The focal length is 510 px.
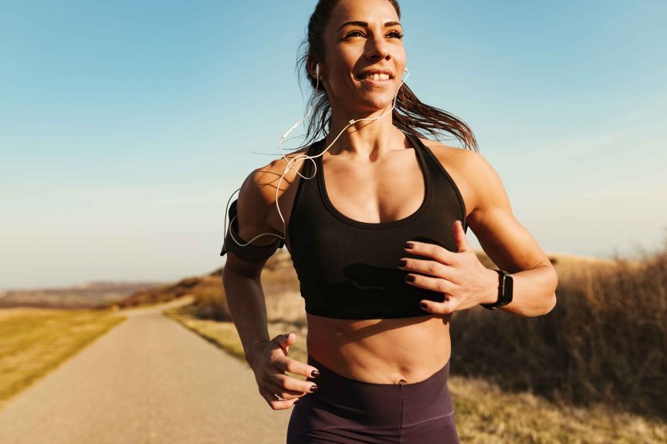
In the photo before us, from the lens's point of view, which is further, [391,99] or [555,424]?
[555,424]

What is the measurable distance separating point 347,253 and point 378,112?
0.64m

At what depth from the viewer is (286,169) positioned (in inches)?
77.5

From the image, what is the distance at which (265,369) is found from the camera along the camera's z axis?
1.67 metres

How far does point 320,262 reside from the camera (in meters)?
1.70

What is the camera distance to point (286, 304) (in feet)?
62.1

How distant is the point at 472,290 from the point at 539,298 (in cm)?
38

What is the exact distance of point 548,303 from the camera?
1835 mm

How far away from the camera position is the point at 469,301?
1.55 metres

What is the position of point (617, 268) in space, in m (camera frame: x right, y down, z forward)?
(5.14, 0.84, 9.33)

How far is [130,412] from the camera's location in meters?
7.39

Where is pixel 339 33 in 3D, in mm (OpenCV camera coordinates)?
(22, -730, 1953)

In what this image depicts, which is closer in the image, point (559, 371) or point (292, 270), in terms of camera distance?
point (559, 371)

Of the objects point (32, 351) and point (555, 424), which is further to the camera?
point (32, 351)

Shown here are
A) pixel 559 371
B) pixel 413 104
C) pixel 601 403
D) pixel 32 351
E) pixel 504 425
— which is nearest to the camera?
pixel 413 104

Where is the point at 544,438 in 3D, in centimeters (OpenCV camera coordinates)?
(208, 213, 510)

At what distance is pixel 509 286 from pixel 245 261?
1.10m

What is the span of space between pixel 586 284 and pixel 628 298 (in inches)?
33.2

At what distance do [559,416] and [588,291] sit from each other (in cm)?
362

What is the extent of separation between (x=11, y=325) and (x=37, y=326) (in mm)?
1578

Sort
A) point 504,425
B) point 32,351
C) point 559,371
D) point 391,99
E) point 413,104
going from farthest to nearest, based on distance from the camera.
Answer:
point 32,351 → point 559,371 → point 504,425 → point 413,104 → point 391,99

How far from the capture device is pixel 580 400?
7.68 metres

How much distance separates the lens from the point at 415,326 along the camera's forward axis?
1.75m
